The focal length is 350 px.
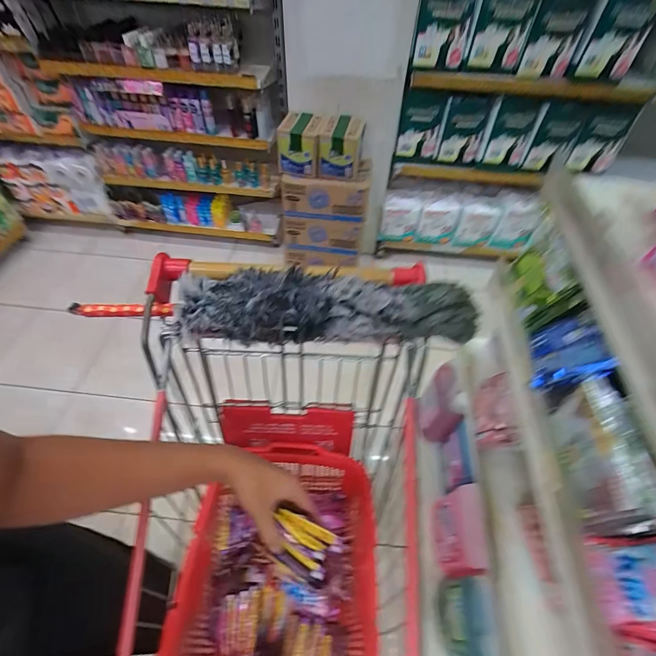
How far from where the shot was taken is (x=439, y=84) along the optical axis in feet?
4.38

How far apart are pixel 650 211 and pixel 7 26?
8.331ft

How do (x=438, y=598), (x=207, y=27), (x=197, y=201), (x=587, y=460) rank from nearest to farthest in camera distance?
(x=587, y=460), (x=438, y=598), (x=207, y=27), (x=197, y=201)

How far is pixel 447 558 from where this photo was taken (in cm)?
90.5

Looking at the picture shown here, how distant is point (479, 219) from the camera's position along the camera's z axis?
71.49 inches

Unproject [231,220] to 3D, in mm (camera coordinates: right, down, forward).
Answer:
(-555, -623, 2008)

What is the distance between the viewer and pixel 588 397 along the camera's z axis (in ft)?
1.39

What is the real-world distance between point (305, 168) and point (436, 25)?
66.2 centimetres

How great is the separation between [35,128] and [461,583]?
2.80 m

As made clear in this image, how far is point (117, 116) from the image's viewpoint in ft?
5.88

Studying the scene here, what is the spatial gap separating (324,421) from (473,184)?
1579mm

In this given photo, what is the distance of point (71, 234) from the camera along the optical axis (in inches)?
91.66

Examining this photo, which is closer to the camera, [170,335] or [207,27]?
[170,335]

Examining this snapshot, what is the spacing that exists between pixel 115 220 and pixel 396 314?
7.710ft

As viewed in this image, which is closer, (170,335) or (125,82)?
(170,335)

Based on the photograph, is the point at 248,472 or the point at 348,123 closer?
the point at 248,472

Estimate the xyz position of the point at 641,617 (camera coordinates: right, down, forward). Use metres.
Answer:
(0.317, 0.292, 0.351)

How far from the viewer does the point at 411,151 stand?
159.8 cm

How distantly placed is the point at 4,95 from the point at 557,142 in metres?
2.73

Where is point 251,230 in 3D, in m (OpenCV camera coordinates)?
(-0.443, -0.563, 2.005)

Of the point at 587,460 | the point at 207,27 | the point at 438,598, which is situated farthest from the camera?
the point at 207,27

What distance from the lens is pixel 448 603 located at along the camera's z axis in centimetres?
85.7

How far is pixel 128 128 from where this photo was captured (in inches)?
71.43
